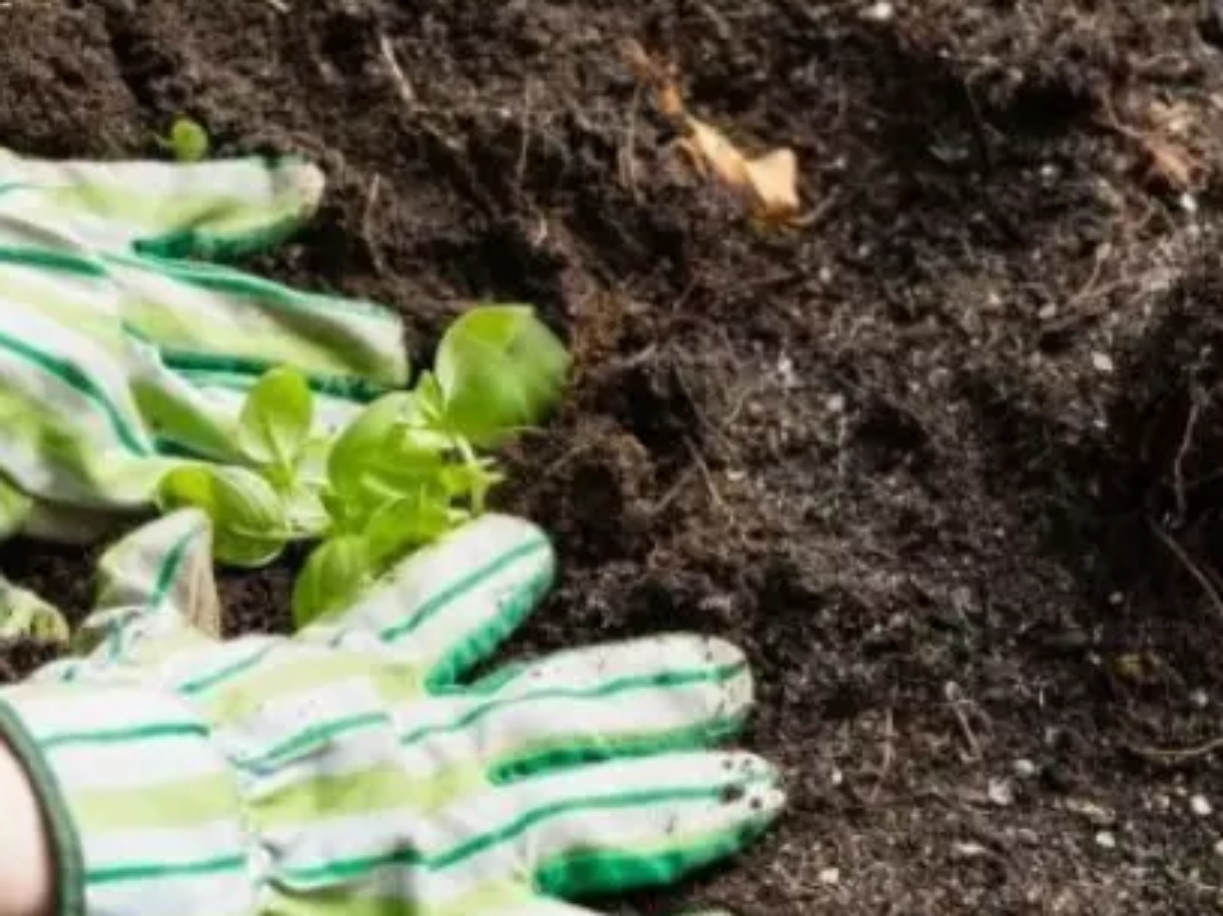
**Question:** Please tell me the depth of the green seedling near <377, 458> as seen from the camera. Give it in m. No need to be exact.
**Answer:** 1.12 m

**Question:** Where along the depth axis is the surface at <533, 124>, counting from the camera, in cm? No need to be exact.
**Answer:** 119 cm

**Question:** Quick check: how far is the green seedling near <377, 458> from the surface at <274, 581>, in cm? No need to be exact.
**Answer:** 5 cm

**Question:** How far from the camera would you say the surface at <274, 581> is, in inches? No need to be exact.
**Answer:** 45 in

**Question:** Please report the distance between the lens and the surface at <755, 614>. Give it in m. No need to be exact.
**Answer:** 1.13 m

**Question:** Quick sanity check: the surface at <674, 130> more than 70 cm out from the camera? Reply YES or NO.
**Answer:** YES

